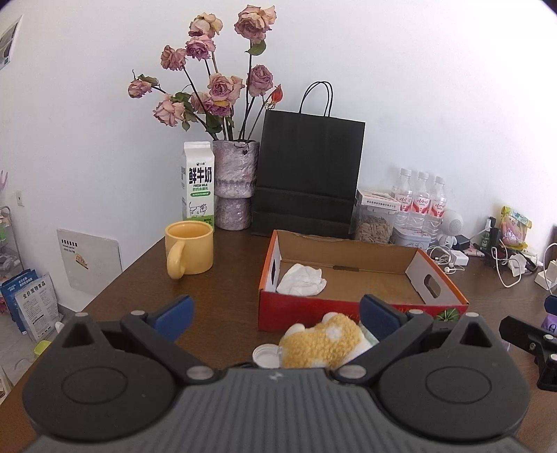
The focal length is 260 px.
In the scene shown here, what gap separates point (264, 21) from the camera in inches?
14.10

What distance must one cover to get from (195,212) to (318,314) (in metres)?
0.43

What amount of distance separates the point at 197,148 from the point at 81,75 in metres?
0.71

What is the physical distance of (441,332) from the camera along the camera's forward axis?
7.9cm

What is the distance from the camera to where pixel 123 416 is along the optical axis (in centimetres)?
3.7

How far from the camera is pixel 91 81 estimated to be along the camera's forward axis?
2.205ft

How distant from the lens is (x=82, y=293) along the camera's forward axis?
3.368ft

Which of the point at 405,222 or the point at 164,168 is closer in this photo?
the point at 405,222

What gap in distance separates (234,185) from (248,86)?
9.97 inches

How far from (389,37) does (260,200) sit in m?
0.64

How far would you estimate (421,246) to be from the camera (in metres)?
0.64

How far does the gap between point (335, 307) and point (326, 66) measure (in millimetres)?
652

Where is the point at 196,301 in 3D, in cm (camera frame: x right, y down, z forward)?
(-13.1, 11.3, 40.3)

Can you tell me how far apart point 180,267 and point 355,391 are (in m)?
0.42

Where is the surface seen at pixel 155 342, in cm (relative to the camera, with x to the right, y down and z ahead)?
(-3.9, 3.5, 7.2)

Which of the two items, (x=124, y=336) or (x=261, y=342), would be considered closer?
(x=124, y=336)

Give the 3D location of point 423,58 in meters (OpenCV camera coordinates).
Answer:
(0.453, -0.540, 0.573)

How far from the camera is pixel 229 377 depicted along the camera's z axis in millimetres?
56

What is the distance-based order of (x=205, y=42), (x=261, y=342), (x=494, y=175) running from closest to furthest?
(x=261, y=342), (x=205, y=42), (x=494, y=175)

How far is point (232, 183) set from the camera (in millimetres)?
649

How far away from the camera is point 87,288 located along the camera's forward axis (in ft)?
3.29

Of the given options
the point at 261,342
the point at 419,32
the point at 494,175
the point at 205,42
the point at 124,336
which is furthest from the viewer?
the point at 494,175

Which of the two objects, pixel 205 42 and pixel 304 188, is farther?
pixel 304 188
